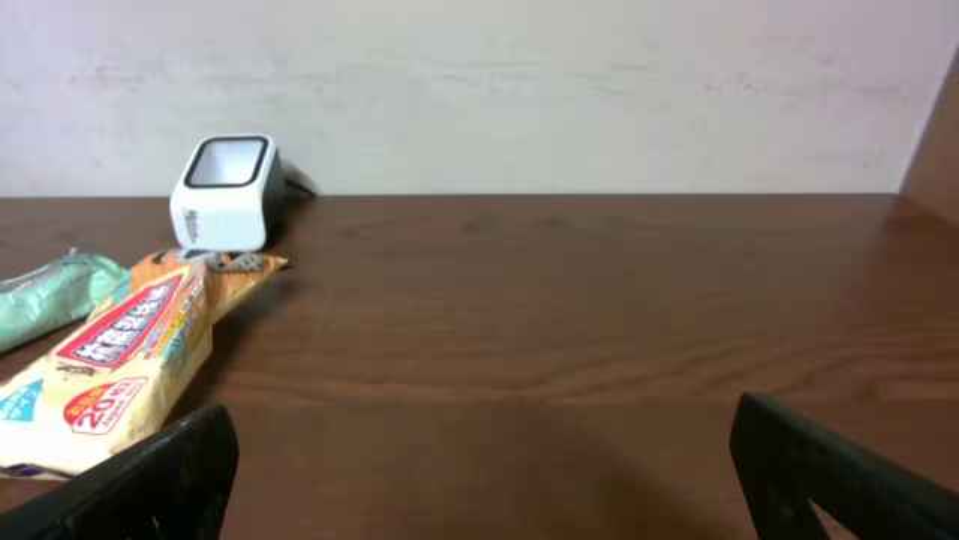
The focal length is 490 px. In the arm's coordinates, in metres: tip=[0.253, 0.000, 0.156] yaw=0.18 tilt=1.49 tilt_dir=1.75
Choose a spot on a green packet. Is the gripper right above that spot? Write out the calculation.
Green packet: at (48, 297)
Spot straight below the gripper: below the image
Offset right in the image ~ -0.331 m
Offset up in the image ~ 0.243 m
Image right, in the arm's axes = (cos(yaw), sin(yaw)) = (cos(0.18), sin(0.18)) = (0.984, 0.179)
Image up, in the arm's axes = (-sin(yaw), cos(yaw)) = (-0.179, 0.984)
Move = offset right * image right + offset up * image up = -0.331 * (0.984, 0.179) + 0.243 * (-0.179, 0.984) = (-0.369, 0.180) m
New position = tip + move = (0.253, 0.000) + (-0.369, 0.180) = (-0.116, 0.180) m
Distance to move = sqrt((-0.369)**2 + 0.180**2) = 0.411 m
Lined up (within 0.02 m)? 0.411 >= 0.02, so no
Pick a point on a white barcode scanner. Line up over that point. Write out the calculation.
White barcode scanner: at (228, 194)
Spot straight below the gripper: below the image
Offset right in the image ~ -0.238 m
Offset up in the image ~ 0.367 m
Image right, in the arm's axes = (cos(yaw), sin(yaw)) = (cos(0.18), sin(0.18)) = (0.984, 0.179)
Image up, in the arm's axes = (-sin(yaw), cos(yaw)) = (-0.179, 0.984)
Move = offset right * image right + offset up * image up = -0.238 * (0.984, 0.179) + 0.367 * (-0.179, 0.984) = (-0.300, 0.319) m
New position = tip + move = (0.253, 0.000) + (-0.300, 0.319) = (-0.047, 0.319) m
Distance to move = sqrt((-0.300)**2 + 0.319**2) = 0.438 m
Already lined up (within 0.02 m)? 0.438 >= 0.02, so no
